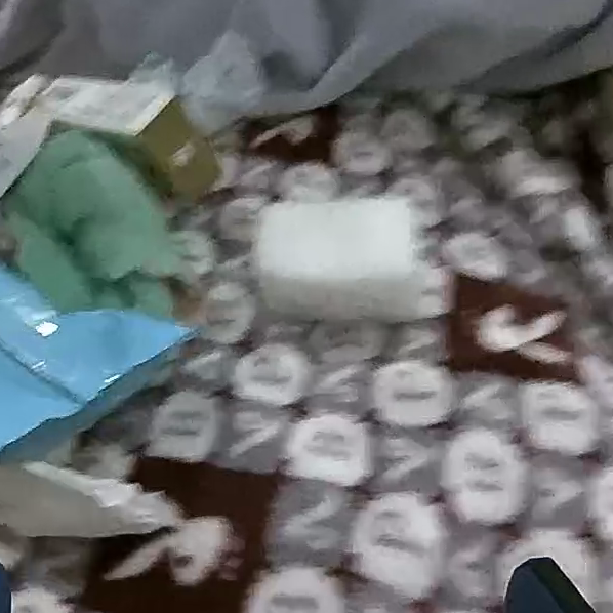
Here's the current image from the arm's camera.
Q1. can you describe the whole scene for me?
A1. a blurry view looks down at a grey, white and dark brown patterned cloth with a soft-looking white block on it. on the left there's a crumpled green item, a shiny blue packet and a box with a brownish-yellow side. grey fabric runs across the top, and a dark gripper tip pokes in at the bottom right.

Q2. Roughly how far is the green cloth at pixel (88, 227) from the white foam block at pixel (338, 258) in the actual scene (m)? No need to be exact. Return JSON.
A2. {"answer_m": 0.10}

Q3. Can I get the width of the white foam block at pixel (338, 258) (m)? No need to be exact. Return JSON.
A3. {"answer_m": 0.06}

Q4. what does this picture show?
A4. a white block-shaped item on a patterned blanket, with a green cloth-like item, a blue packet and a box off to the left.

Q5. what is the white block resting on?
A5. a patterned blanket or cloth

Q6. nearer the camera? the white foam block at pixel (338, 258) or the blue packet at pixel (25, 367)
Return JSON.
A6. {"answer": "blue packet"}

